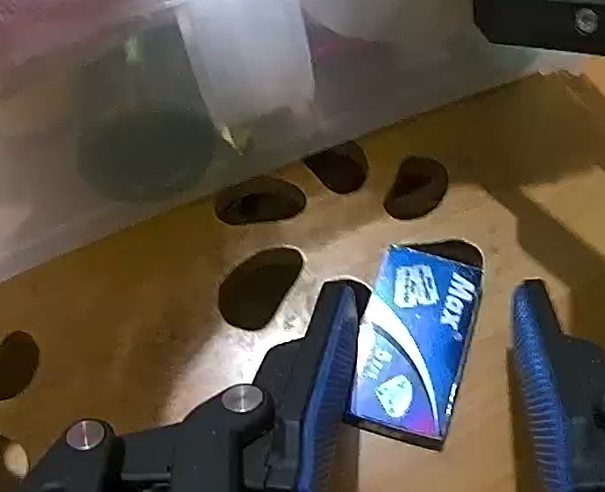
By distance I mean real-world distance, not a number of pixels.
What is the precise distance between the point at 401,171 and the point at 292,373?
0.298 feet

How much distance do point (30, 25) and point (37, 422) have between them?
4.09 inches

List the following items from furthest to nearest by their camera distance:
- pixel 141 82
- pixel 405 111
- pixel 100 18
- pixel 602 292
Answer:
pixel 405 111 → pixel 602 292 → pixel 141 82 → pixel 100 18

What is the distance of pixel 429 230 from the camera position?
0.155 m

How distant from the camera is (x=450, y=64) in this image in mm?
156

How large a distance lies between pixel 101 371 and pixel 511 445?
109mm

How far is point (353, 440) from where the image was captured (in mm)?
127

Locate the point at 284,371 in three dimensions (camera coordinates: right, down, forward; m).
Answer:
(-0.004, 0.023, 0.096)

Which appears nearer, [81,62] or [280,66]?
[81,62]

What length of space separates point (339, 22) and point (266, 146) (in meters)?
0.045

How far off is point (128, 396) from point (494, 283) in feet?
0.347

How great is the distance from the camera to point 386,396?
12.7cm

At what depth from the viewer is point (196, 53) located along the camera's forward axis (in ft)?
0.374

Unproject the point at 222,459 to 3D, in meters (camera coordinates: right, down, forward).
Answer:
(-0.013, 0.031, 0.073)

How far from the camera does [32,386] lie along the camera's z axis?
5.41 inches

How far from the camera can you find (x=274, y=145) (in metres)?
0.157

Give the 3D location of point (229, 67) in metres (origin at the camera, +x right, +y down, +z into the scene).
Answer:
(-0.018, -0.041, 0.122)

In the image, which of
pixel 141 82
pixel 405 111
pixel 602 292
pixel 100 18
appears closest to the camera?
pixel 100 18

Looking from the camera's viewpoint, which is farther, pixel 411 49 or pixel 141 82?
pixel 411 49

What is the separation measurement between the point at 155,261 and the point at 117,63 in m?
0.064

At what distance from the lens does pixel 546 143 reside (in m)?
0.169

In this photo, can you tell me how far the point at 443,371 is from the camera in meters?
0.128
